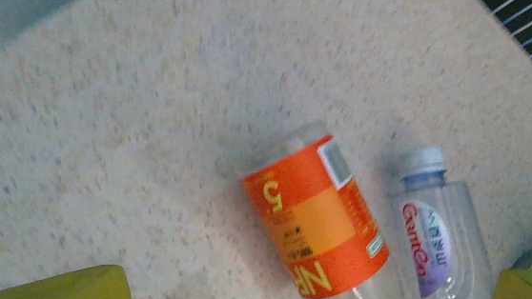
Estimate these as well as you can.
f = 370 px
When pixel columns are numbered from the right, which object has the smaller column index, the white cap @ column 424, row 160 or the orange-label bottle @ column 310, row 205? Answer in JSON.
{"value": "the white cap"}
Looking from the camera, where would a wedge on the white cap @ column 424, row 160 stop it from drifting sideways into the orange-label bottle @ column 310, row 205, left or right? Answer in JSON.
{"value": "left"}
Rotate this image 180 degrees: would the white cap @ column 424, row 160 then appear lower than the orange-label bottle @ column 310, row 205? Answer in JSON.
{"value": "yes"}
